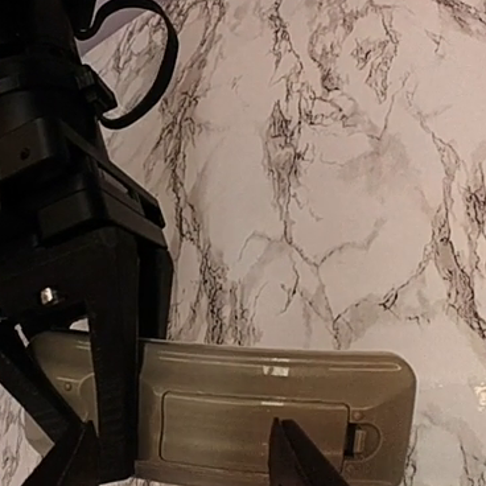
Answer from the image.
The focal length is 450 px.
The remote control seen at x=384, y=384 sits 61mm from the gripper's fingertips.
For the fingertips to be even with the battery cover seen at x=255, y=412, the arm must advance 22mm.
The off-center distance of the battery cover seen at x=255, y=412 from the gripper centerline is 21mm to the right.
